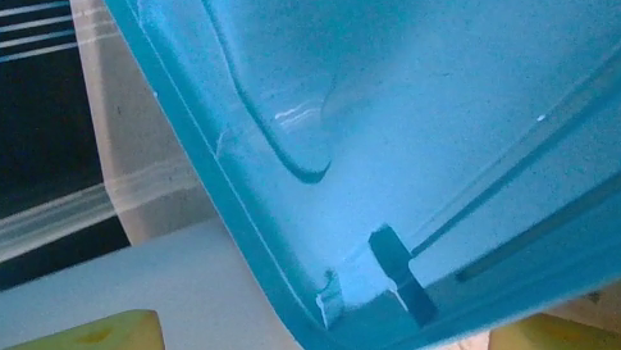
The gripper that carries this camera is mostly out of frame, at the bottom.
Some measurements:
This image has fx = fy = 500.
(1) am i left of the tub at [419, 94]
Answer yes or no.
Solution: yes
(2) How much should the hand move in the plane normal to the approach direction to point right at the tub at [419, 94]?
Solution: right: 0.018 meters, up: 0.038 meters
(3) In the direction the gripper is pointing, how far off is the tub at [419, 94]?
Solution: 0.026 meters
